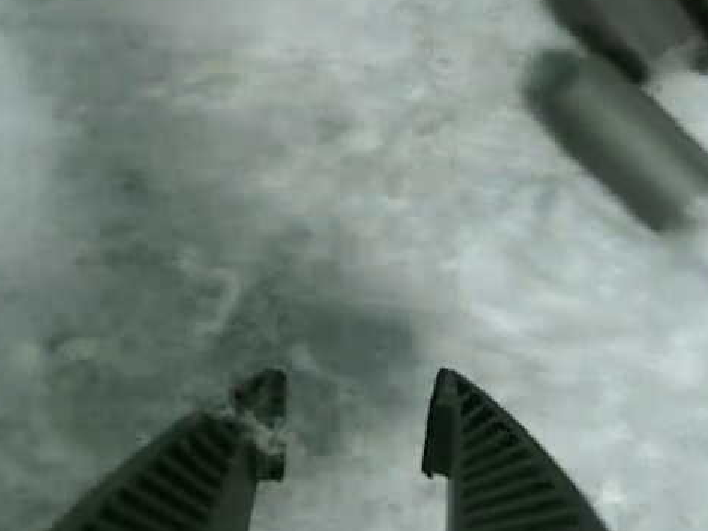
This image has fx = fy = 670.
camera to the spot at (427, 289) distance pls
The camera is 13.9 cm from the spot at (427, 289).

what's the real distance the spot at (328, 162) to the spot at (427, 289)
roughly 3.4 cm

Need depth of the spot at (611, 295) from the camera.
14.1 cm from the camera.

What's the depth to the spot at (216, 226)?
Approximately 13.8 cm.

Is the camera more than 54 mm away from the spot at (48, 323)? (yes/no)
yes

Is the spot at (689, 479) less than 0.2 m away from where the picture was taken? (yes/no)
yes

